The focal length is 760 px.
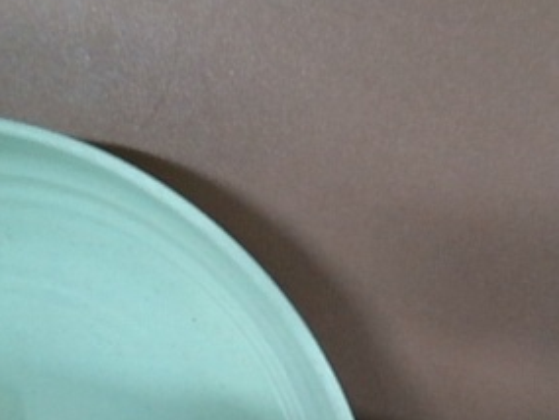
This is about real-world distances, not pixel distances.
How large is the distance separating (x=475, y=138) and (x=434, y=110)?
1.2 cm

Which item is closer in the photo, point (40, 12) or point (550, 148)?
point (550, 148)

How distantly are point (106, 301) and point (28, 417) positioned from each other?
0.134 ft

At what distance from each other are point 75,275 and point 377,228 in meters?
0.077

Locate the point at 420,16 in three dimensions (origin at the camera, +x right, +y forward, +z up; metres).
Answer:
(0.032, 0.179, 0.044)

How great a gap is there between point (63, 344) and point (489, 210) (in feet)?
0.370

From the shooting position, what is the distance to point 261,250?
0.191 meters

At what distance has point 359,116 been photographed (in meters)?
0.183

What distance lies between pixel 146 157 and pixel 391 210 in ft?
0.203

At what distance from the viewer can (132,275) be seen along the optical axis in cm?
19.2

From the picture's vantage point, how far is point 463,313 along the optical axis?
0.594 ft

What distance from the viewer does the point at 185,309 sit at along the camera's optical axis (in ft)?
0.622

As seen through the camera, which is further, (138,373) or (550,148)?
(138,373)

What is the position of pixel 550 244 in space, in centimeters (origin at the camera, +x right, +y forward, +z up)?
(6.4, 17.6, -0.8)

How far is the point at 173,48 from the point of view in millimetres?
191

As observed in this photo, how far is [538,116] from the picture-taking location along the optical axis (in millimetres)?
175

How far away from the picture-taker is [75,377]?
199mm

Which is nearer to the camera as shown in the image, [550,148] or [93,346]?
[550,148]

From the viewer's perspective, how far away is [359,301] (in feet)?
0.611

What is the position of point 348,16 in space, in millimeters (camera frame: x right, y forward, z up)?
(16, 182, 44)
